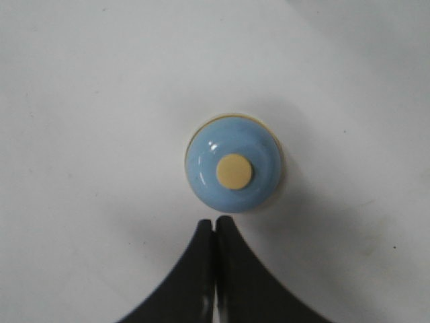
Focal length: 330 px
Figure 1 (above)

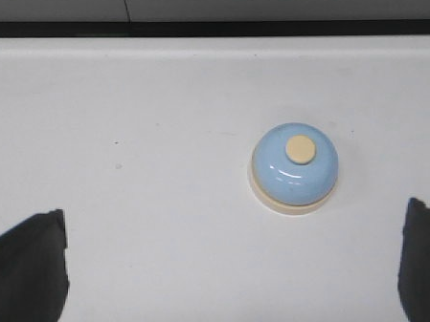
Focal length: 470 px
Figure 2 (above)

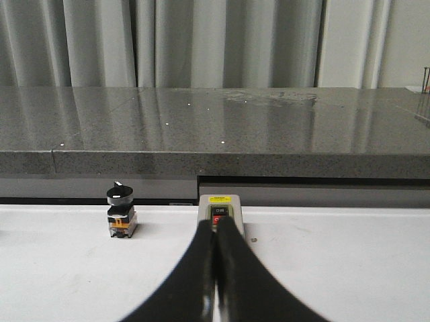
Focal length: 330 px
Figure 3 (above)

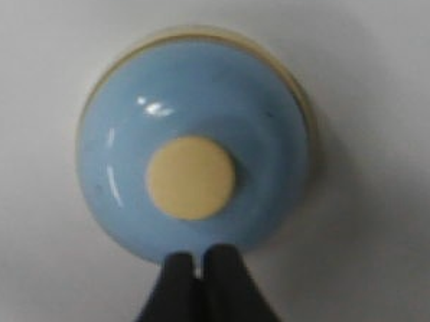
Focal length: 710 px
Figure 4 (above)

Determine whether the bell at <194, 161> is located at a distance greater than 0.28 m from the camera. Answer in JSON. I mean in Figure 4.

{"answer": false}

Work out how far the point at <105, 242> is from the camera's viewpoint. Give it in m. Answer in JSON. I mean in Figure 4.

{"answer_m": 0.203}

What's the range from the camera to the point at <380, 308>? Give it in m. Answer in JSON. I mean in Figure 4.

{"answer_m": 0.210}

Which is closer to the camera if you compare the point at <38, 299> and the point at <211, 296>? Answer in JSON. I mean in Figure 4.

{"answer": "point at <211, 296>"}

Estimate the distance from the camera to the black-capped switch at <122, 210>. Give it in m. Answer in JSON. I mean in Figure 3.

{"answer_m": 0.446}

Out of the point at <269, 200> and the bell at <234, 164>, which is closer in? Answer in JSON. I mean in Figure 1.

{"answer": "bell at <234, 164>"}

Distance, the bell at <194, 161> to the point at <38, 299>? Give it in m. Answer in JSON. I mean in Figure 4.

{"answer_m": 0.081}

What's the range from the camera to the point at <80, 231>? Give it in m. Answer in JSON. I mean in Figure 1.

{"answer_m": 0.234}

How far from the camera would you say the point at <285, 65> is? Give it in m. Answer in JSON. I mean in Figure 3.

{"answer_m": 1.126}

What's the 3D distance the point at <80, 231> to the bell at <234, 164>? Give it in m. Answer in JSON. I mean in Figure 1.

{"answer_m": 0.126}

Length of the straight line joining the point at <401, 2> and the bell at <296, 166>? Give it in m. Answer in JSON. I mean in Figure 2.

{"answer_m": 0.165}

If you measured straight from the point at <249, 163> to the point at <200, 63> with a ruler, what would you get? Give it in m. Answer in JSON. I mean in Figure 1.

{"answer_m": 0.080}

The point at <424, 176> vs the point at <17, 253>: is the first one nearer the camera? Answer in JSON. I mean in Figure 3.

{"answer": false}

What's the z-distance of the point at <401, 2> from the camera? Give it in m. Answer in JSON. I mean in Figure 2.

{"answer_m": 0.357}

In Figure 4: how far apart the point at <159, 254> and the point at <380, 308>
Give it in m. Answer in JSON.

{"answer_m": 0.074}

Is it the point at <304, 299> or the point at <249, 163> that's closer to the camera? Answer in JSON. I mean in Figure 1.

{"answer": "point at <249, 163>"}

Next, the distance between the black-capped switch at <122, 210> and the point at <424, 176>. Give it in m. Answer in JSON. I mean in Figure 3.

{"answer_m": 0.446}

